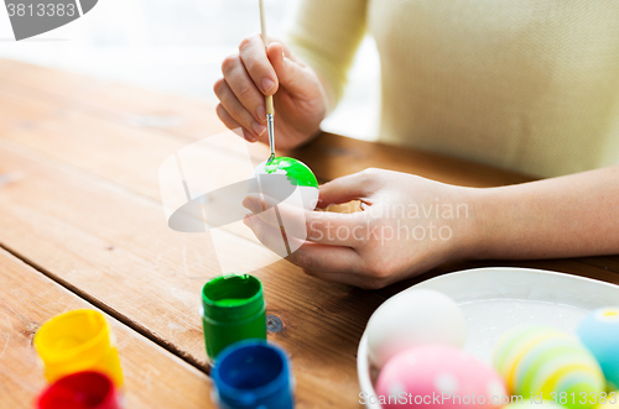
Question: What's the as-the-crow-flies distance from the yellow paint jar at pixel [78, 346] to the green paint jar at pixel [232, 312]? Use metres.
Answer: 0.075 metres

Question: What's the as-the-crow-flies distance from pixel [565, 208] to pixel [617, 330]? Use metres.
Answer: 0.129 metres

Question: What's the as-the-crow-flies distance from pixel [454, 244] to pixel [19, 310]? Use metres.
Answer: 0.271 metres

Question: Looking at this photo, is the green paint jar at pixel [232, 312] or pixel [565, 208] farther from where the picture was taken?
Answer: Pixel [565, 208]

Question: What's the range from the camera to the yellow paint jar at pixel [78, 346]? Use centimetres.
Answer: 31.0 centimetres

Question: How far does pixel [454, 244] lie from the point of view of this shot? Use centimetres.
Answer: 41.0 centimetres

